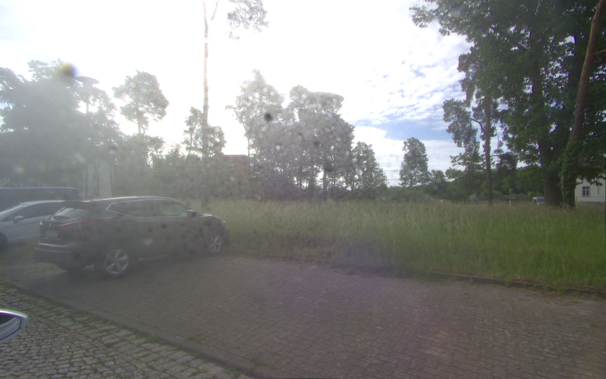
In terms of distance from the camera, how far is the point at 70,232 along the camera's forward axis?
5.75 meters

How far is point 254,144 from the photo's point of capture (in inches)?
2092

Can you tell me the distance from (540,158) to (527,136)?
3.15 meters

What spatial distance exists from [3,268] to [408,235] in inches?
364

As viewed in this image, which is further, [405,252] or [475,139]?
[475,139]

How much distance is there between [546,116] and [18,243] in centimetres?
2967

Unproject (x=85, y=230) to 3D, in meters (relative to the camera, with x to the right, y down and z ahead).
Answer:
(-4.04, 0.62, 5.73)

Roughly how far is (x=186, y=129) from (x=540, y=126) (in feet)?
219

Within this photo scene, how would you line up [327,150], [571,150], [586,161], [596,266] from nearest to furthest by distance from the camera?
[596,266]
[571,150]
[586,161]
[327,150]

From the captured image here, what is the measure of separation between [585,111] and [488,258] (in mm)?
18680

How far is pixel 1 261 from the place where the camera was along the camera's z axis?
784 cm

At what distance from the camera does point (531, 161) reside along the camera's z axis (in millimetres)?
23785

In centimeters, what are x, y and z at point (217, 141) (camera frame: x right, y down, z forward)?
(-1884, -1140, 6802)

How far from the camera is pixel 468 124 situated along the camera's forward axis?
140ft

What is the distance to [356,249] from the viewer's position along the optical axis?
738cm

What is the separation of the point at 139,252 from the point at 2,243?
6495mm

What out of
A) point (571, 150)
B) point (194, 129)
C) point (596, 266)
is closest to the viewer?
point (596, 266)

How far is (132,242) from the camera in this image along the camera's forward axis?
6452mm

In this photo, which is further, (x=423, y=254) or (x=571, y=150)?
(x=571, y=150)

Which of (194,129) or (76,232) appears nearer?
(76,232)

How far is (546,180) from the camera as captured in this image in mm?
23782

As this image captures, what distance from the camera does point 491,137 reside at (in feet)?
136

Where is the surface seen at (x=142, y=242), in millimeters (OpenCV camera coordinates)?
(-3417, 963, 6569)
